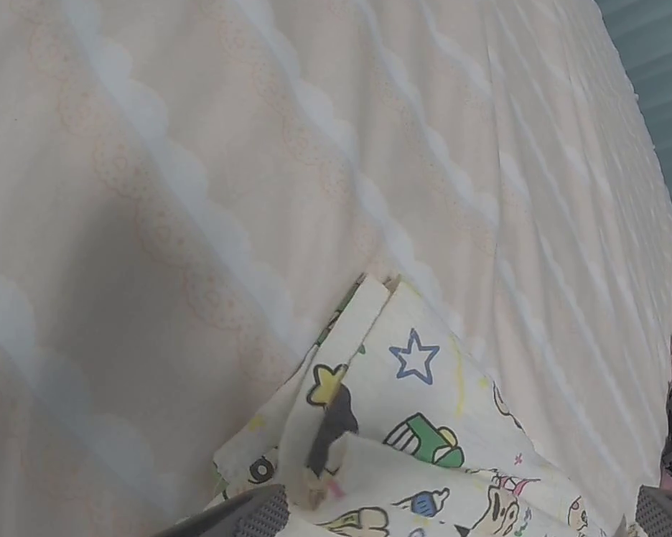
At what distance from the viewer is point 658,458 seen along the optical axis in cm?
42.9

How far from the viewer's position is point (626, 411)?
1.173ft

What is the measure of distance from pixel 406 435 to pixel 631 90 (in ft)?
3.676

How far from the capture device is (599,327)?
0.339 metres

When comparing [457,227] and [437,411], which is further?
[457,227]

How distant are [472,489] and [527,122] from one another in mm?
330

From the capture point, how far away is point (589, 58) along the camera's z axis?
53.8 centimetres

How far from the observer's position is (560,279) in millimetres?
301

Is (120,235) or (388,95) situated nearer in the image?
(120,235)

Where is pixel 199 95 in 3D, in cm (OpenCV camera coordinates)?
(-6.1, -7.2, 15.6)

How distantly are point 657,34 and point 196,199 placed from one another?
4.832 feet

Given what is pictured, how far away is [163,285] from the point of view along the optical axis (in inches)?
5.36

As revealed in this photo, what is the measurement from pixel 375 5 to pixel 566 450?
384 millimetres

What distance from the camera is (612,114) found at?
1.808 ft

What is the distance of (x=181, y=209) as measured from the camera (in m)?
0.145

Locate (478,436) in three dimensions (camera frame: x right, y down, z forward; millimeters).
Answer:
(70, 87, 170)

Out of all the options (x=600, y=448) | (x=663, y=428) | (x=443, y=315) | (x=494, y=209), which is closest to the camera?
(x=443, y=315)

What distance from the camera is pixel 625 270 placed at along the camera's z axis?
0.416 metres

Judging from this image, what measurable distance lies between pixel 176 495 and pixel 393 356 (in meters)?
0.103

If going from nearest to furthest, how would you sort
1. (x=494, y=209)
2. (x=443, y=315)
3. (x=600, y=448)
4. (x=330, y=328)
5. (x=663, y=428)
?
1. (x=330, y=328)
2. (x=443, y=315)
3. (x=494, y=209)
4. (x=600, y=448)
5. (x=663, y=428)

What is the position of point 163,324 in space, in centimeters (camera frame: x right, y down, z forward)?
(-6.2, 1.8, 13.3)

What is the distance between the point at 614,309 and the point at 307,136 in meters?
0.421
